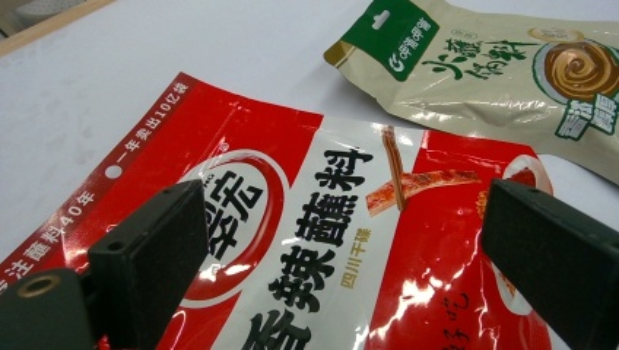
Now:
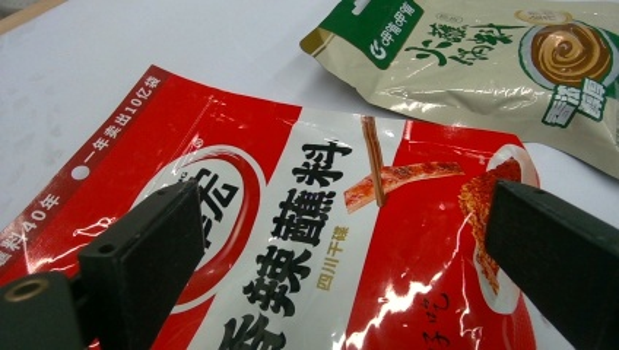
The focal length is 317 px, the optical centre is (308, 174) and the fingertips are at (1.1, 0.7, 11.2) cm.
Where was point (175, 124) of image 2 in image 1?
[202, 128]
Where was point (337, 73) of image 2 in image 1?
[358, 84]
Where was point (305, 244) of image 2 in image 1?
[329, 244]
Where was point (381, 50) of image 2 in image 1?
[399, 63]
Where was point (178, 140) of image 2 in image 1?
[205, 144]
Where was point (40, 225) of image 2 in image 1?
[76, 220]
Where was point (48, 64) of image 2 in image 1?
[80, 69]
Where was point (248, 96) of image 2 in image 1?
[271, 104]
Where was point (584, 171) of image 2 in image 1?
[597, 182]
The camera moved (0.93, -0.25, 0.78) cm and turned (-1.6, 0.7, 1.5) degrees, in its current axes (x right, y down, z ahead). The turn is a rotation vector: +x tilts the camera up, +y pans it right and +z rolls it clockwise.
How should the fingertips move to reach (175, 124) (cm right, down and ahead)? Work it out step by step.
Match in image 1: (202, 128)
Lens distortion: small
With the camera's turn undone = (202, 128) rotated by (1.6, -0.7, -1.5) degrees = (196, 122)
Parallax in x = 196 − 175 = 21 px
Pixels from centre = 196 − 308 = -112 px
Depth = (focal length × move right − pixels from centre × move ahead) / parallax = (317 × 0.93 − (-112) × 0.78) / 21 = (294.81 − (-87.36)) / 21 = 382.17 / 21 = 18.2 cm
Right of the camera = (x − centre x) × depth / focal length = (175 − 308) × 18.2 / 317 = -7.6 cm
Down from the camera = (y − centre y) × depth / focal length = (124 − 174) × 18.2 / 317 = -2.9 cm
From the fingertips = (right, down, depth) − fingertips = (-7.6, -2.9, 18.2) − (1.1, 0.7, 11.2) = (-8.7, -3.6, 7.0) cm
Between the fingers? no
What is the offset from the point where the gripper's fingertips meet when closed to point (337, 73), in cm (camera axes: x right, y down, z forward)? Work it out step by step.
Match in image 1: (358, 84)
Lens distortion: small
With the camera's turn undone = (358, 84) rotated by (1.6, -0.7, -1.5) degrees = (352, 73)
Parallax in x = 352 − 337 = 15 px
Pixels from centre = 352 − 308 = 44 px
Depth = (focal length × move right − pixels from centre × move ahead) / parallax = (317 × 0.93 − 44 × 0.78) / 15 = (294.81 − 34.32) / 15 = 260.49 / 15 = 17.4 cm
Right of the camera = (x − centre x) × depth / focal length = (337 − 308) × 17.4 / 317 = 1.6 cm
Down from the camera = (y − centre y) × depth / focal length = (73 − 174) × 17.4 / 317 = -5.5 cm
From the fingertips = (right, down, depth) − fingertips = (1.6, -5.5, 17.4) − (1.1, 0.7, 11.2) = (0.5, -6.2, 6.2) cm
Between the fingers? no
